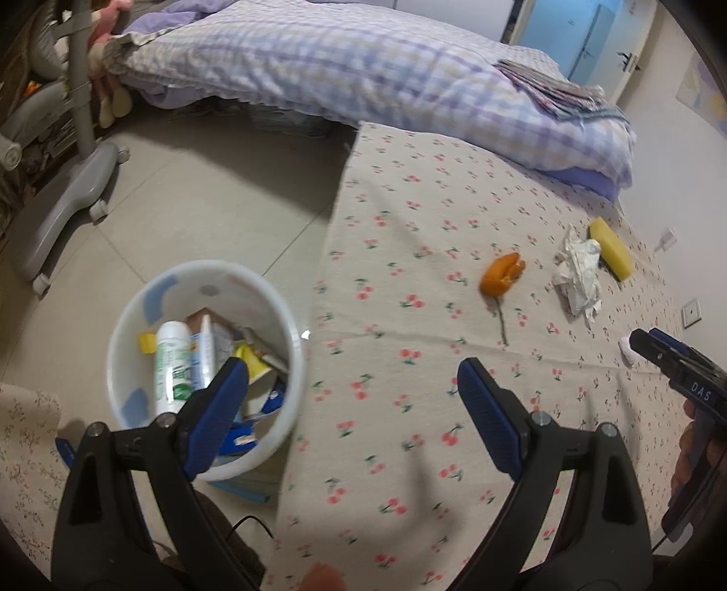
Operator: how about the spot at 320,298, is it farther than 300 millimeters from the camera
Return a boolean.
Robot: false
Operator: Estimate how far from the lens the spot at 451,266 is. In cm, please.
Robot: 23.4 centimeters
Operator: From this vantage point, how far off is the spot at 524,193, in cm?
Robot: 31.7 centimeters
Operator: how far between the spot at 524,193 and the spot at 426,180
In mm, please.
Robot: 153 millimeters
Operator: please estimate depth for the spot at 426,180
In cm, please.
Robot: 29.6 centimeters
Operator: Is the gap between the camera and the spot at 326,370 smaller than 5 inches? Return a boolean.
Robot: false
